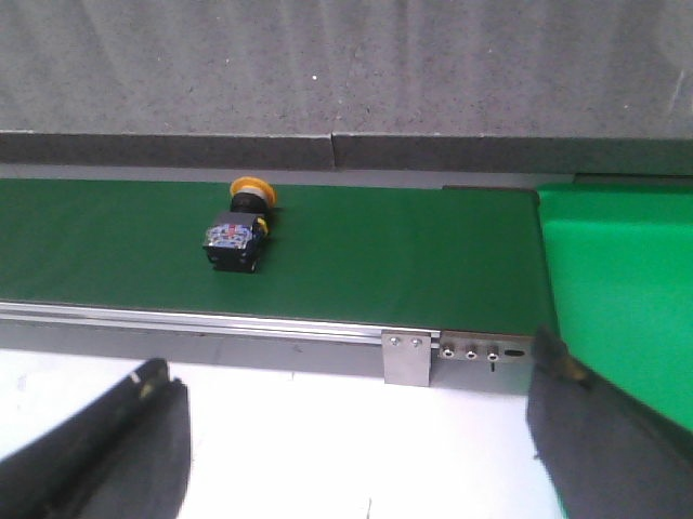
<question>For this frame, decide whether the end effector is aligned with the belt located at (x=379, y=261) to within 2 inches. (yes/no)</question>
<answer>No.</answer>
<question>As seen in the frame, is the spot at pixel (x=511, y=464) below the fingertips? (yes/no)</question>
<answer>Yes.</answer>
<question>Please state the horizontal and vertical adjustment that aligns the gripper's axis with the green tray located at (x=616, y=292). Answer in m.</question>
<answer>0.223 metres right, 0.122 metres down.</answer>
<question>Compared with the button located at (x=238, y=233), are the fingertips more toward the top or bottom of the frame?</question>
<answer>Bottom.</answer>
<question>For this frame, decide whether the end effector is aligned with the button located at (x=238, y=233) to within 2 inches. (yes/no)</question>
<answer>No.</answer>
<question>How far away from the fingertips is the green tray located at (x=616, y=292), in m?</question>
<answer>0.403 metres.</answer>
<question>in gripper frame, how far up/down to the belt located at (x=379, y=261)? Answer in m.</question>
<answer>0.081 metres down.</answer>
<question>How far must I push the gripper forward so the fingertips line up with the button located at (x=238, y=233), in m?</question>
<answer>0.277 metres.</answer>
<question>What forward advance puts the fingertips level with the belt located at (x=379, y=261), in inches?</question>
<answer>10.9 inches.</answer>
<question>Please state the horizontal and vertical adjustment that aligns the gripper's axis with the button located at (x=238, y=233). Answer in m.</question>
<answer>0.083 metres left, 0.059 metres down.</answer>
